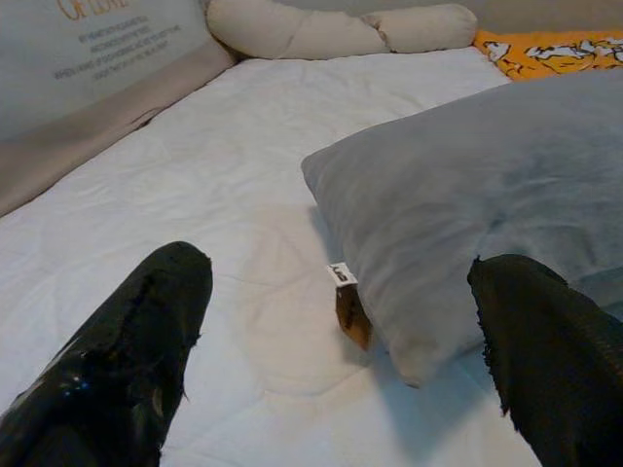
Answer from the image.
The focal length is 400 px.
Okay, how far behind pixel (89, 175) does pixel (91, 111) sit? I need it in inches.
Answer:
About 4.0 inches.
what depth is pixel (201, 109) at
I need it in inches.
Answer:
It's 31.6 inches away.
Pick the nearer of pixel (248, 309) and pixel (456, 449).
Answer:
The nearer one is pixel (456, 449).
